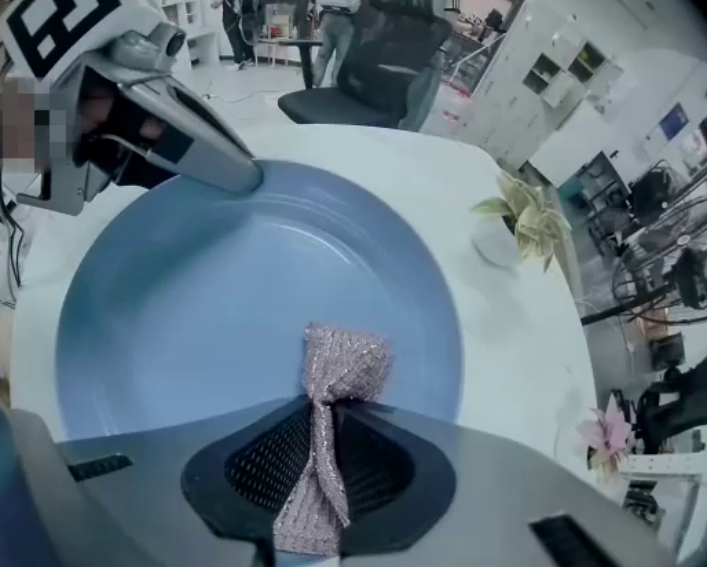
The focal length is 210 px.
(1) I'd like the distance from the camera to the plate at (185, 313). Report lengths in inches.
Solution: Close to 4.4 in.
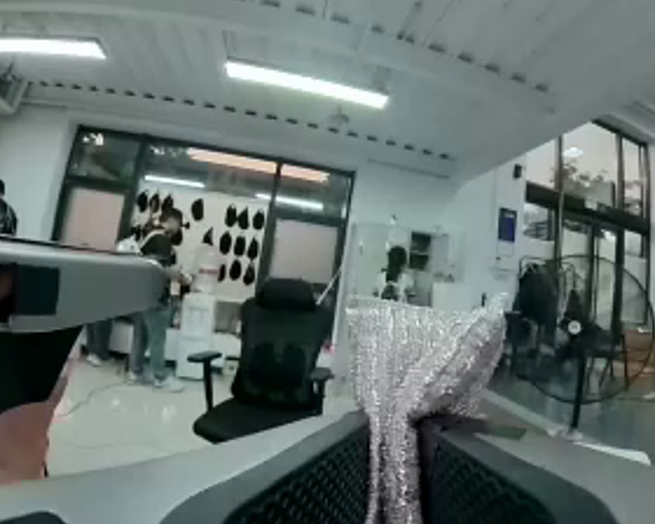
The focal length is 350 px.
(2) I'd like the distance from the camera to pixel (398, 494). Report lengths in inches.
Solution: Close to 3.8 in.
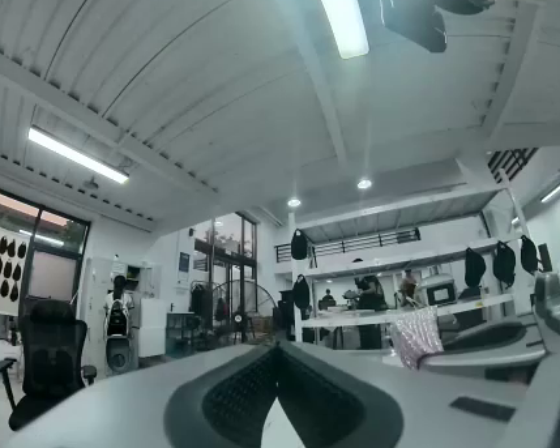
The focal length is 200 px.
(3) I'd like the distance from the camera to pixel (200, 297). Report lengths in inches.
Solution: Close to 168.8 in.
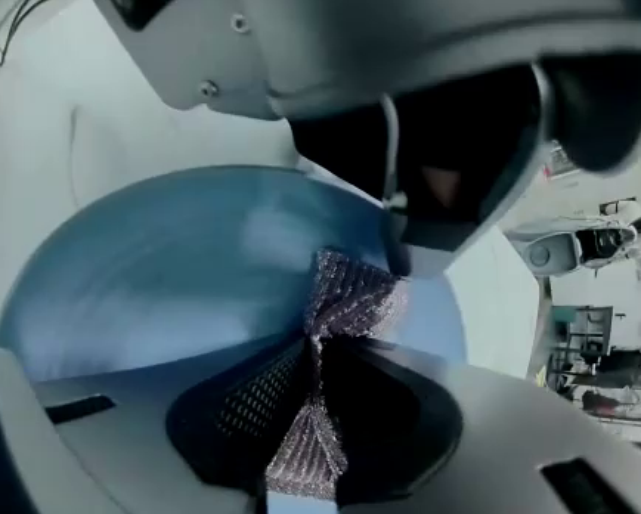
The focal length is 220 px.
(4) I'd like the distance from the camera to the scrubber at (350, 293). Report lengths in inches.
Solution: Close to 4.1 in.
